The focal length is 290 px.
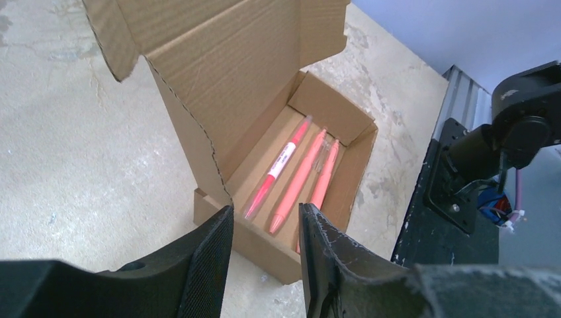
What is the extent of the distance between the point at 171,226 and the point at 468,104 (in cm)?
55.4

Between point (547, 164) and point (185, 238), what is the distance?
0.679 meters

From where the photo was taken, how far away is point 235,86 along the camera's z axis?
0.199 metres

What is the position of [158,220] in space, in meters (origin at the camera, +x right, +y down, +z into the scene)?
(-0.096, 0.045, 0.215)

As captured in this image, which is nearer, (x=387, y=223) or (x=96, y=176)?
(x=96, y=176)

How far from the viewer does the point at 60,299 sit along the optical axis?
3.6 centimetres

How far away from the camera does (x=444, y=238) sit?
1.053 ft

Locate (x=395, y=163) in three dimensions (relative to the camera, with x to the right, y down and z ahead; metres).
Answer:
(0.141, 0.002, 0.363)

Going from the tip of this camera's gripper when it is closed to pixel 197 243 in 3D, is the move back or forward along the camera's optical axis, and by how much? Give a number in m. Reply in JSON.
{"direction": "back", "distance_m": 0.055}

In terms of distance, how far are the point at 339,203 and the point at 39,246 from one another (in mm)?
218

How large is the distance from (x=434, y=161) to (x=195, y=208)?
32.8 cm

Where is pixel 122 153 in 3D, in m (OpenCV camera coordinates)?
(-0.132, -0.007, 0.229)

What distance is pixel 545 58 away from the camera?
508mm

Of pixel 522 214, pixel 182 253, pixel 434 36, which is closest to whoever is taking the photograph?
pixel 182 253

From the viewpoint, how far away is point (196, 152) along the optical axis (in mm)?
146

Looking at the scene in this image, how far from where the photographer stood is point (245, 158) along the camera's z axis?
27.5 cm

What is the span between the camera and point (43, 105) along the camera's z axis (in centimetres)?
22.3

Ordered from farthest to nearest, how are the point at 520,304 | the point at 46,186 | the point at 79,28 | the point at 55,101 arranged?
1. the point at 79,28
2. the point at 55,101
3. the point at 46,186
4. the point at 520,304

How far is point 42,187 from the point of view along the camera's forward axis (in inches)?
7.69

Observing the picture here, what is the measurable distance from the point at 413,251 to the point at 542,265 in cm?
21.8

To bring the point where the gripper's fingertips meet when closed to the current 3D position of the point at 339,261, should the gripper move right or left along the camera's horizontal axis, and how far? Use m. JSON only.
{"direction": "right", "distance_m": 0.023}

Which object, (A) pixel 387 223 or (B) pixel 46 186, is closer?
(B) pixel 46 186

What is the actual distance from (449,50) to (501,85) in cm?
30.2

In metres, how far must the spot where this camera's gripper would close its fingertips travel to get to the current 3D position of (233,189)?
0.111

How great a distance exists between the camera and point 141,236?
0.672 feet

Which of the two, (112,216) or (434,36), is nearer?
(112,216)

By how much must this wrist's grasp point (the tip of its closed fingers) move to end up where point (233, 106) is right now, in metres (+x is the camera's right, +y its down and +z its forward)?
(-0.029, -0.064, 0.056)
